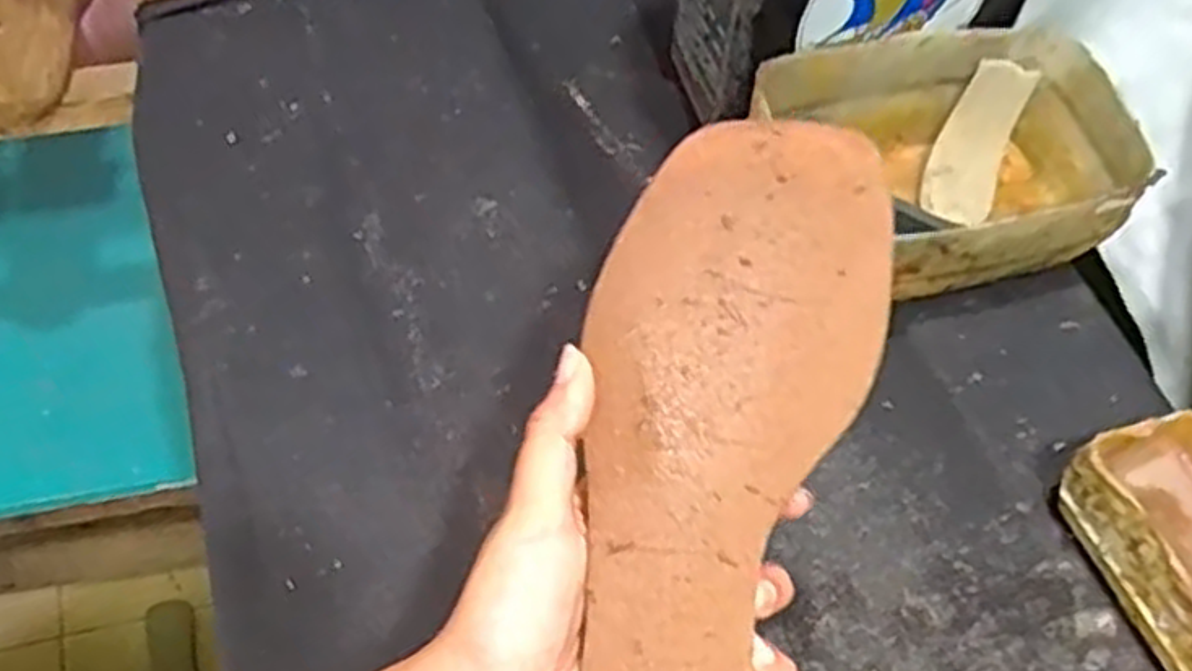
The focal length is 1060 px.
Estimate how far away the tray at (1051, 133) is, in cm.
54.3
